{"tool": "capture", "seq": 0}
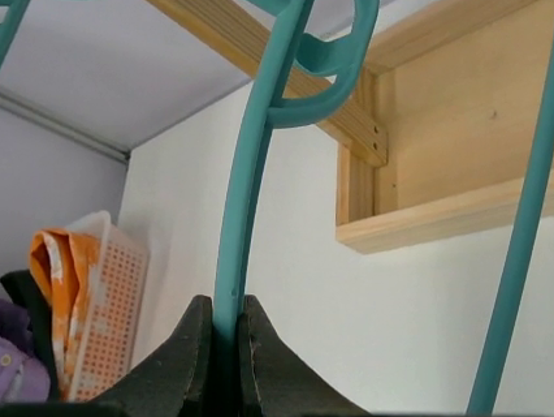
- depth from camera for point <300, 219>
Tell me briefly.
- Estimated at 63.4 centimeters.
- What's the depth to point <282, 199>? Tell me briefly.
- I'd say 66.9 centimeters.
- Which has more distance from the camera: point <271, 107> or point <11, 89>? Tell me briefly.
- Farther: point <11, 89>
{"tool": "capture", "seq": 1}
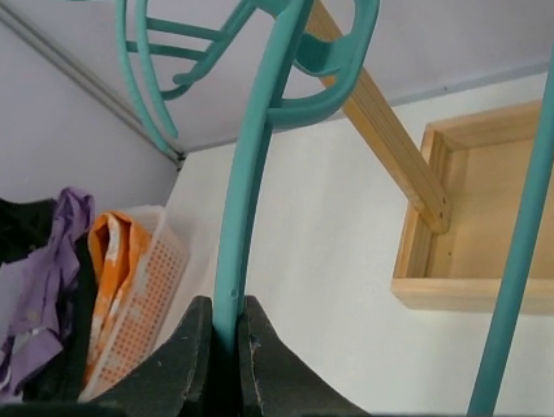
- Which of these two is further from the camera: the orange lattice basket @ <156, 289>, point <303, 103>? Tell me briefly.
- The orange lattice basket @ <156, 289>, I'd say.
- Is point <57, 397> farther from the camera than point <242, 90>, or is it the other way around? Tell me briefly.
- Point <242, 90> is the farther one.
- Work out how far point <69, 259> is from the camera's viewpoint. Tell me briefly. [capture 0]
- It's roughly 69.3 centimeters from the lens.
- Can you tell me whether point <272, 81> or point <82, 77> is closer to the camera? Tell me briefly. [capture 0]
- The closer one is point <272, 81>.
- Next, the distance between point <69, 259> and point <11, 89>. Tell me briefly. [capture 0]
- About 43.5 centimeters, straight-line.
